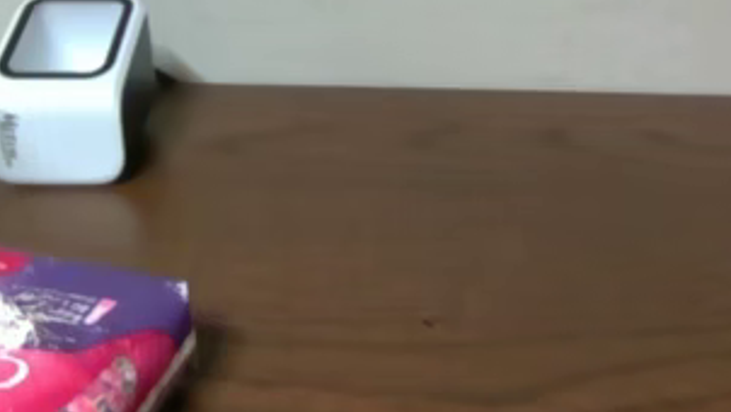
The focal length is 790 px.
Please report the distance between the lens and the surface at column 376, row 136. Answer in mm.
548
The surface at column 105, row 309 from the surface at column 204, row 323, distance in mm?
83
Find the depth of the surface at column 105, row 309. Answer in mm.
300
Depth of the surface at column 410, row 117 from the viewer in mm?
575
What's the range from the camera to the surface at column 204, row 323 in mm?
378
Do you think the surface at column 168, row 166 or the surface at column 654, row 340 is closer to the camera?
surface at column 654, row 340
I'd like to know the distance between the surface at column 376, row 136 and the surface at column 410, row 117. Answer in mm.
40
